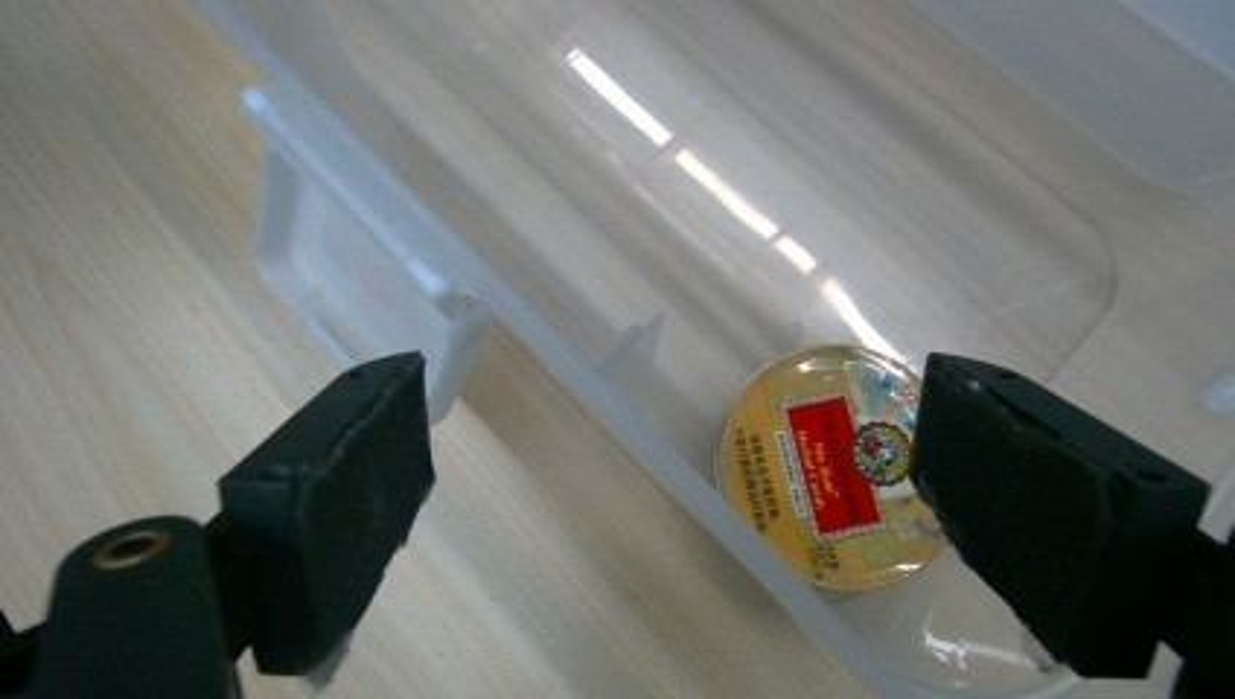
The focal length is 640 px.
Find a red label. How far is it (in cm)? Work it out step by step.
Location: (819, 423)
Edges: (816, 403), (851, 529)
Size in the image = √((851 − 816)² + (529 − 403)²) = 131 px
Real size ≈ 3.6 cm
Distance from the camera = focal length × real size / size in the image = 640 × 3.6 / 131 = 17.6 cm
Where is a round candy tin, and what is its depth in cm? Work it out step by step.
Location: (811, 464)
Edges: (806, 349), (842, 588)
Size in the image = √((842 − 806)² + (588 − 349)²) = 242 px
Real size ≈ 6.7 cm
Distance from the camera = focal length × real size / size in the image = 640 × 6.7 / 242 = 17.7 cm
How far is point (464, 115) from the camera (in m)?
0.238
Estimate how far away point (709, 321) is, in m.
0.218
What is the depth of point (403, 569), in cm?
19.8
